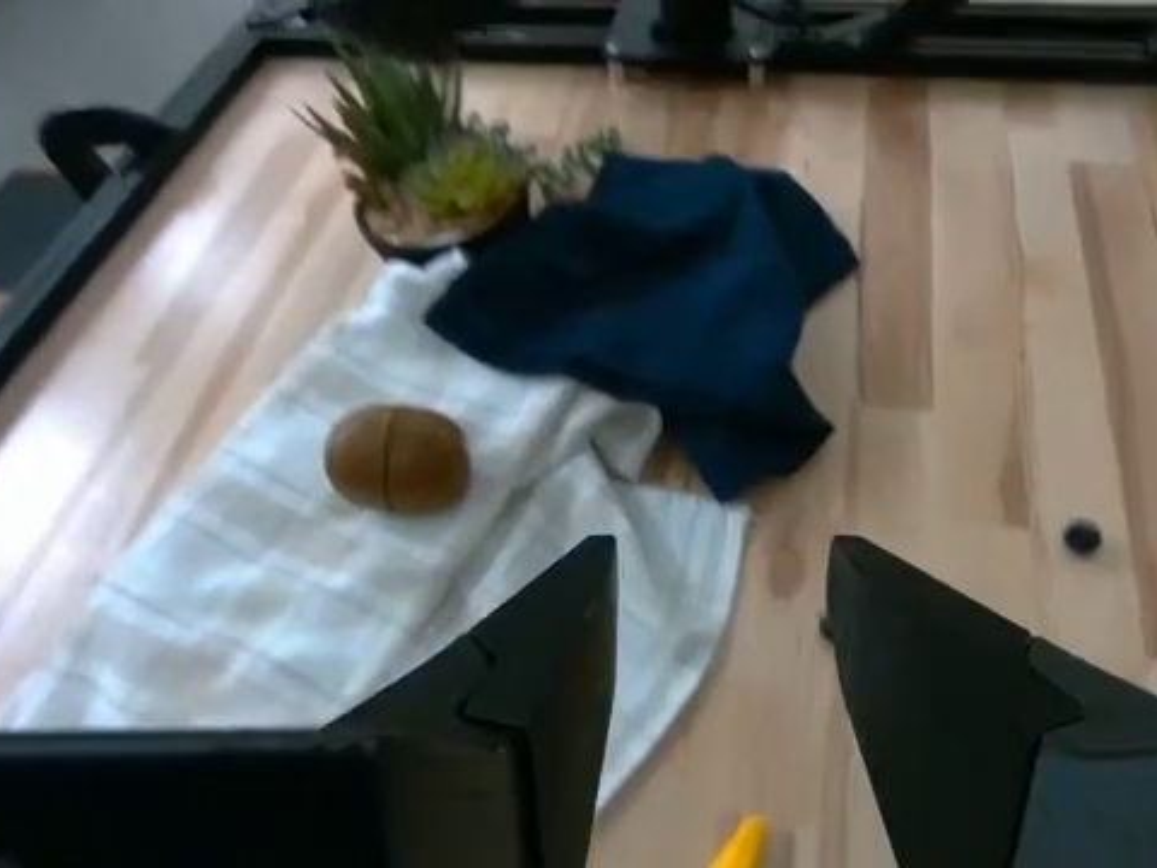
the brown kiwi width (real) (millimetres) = 65
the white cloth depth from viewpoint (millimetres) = 355
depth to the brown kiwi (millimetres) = 359
